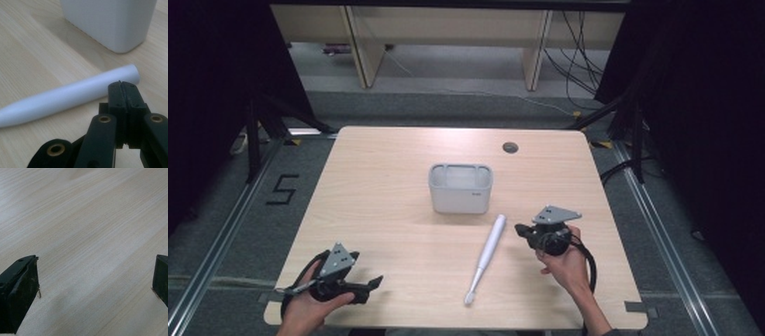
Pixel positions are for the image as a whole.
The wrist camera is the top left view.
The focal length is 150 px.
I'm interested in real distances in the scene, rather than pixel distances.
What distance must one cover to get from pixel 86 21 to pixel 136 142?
0.185 m

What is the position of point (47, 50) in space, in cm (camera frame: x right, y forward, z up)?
(-5.1, 23.1, 4.8)

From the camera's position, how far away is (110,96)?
3.41 inches

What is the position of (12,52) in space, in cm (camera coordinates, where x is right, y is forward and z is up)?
(-10.2, 23.6, 4.5)

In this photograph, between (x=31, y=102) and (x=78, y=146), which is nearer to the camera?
(x=78, y=146)

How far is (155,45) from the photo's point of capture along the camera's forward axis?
21.6 centimetres

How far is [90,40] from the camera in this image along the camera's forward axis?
23.5cm

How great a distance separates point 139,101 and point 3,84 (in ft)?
0.589

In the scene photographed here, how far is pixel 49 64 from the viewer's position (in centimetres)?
21.6

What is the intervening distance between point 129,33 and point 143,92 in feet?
0.245

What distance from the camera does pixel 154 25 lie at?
243 millimetres

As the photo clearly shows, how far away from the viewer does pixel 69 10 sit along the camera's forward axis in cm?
23.7

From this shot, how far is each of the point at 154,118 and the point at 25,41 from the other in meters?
0.234

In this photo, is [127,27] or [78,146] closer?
[78,146]

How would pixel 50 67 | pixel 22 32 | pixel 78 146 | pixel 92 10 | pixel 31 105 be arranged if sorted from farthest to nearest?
1. pixel 22 32
2. pixel 50 67
3. pixel 92 10
4. pixel 31 105
5. pixel 78 146

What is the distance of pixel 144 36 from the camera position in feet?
0.680

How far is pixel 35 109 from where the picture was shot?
0.521ft
